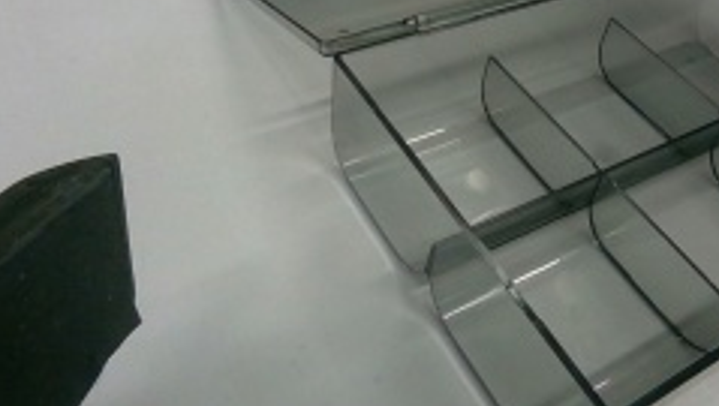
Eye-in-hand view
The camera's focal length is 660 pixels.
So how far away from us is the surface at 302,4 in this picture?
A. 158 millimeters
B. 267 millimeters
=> B. 267 millimeters
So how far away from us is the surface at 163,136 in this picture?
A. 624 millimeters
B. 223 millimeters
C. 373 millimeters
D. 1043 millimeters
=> B. 223 millimeters
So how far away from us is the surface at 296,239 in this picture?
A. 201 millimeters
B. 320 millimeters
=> A. 201 millimeters
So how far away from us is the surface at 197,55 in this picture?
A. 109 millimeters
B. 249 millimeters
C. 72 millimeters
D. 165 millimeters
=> B. 249 millimeters
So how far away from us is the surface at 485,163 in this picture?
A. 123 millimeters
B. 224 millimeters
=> B. 224 millimeters
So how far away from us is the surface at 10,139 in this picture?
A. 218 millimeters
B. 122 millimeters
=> A. 218 millimeters
